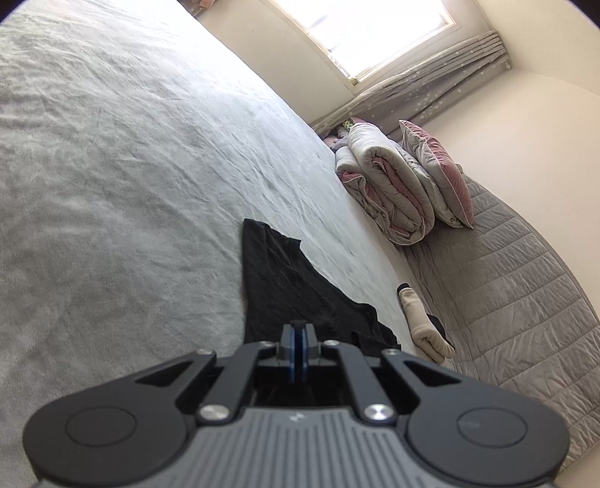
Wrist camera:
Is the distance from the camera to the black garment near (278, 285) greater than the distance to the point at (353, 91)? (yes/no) No
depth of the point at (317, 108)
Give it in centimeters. Approximately 221.6 centimeters
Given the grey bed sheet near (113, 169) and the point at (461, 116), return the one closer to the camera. The grey bed sheet near (113, 169)
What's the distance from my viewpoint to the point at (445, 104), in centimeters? Approximately 207.2 centimeters
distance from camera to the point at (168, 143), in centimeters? Approximately 26.9 centimeters
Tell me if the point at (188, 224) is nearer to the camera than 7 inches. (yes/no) No
